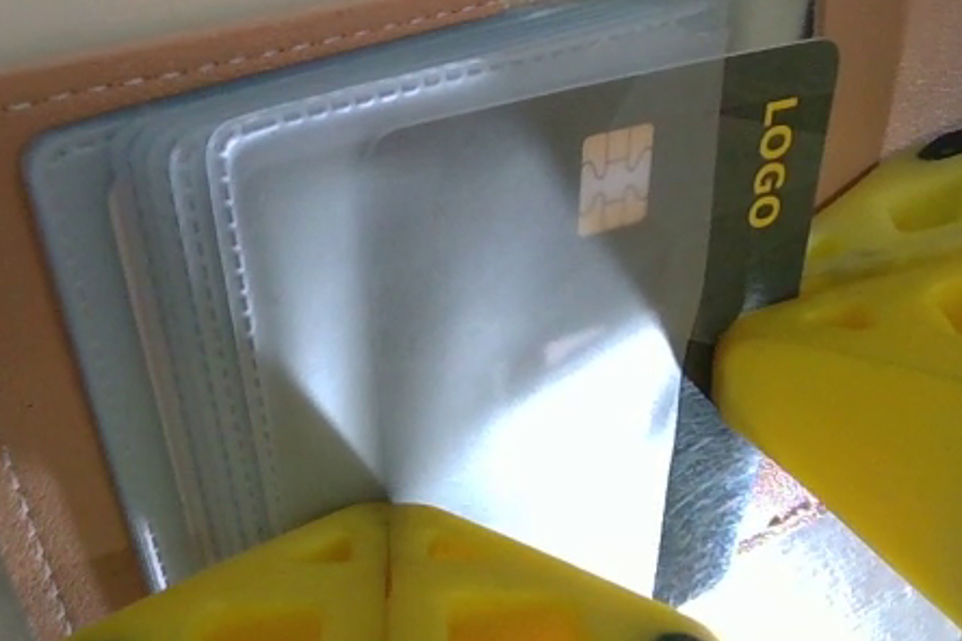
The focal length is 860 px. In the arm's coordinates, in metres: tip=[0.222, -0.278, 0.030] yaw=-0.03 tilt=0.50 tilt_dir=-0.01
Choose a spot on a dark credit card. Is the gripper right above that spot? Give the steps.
Dark credit card: pixel (765, 178)
Where the gripper would land: (333, 473)
Offset right in the picture ≈ 0.047 m
Offset up in the picture ≈ 0.035 m
Picture right, in the arm's axes = (cos(yaw), sin(yaw)) = (cos(-0.03), sin(-0.03)) = (1.000, -0.030)
Picture up, in the arm's axes = (-sin(yaw), cos(yaw)) = (0.030, 1.000)
Move = offset right × picture right + offset up × picture up = 0.047 × (1.000, -0.030) + 0.035 × (0.030, 1.000) = (0.048, 0.034) m
New position = tip + move = (0.222, -0.278) + (0.048, 0.034) = (0.270, -0.244) m
Distance to move = √(0.048² + 0.034²) = 0.059 m
Lined up (within 0.02 m)? 0.059 ≥ 0.02, so no
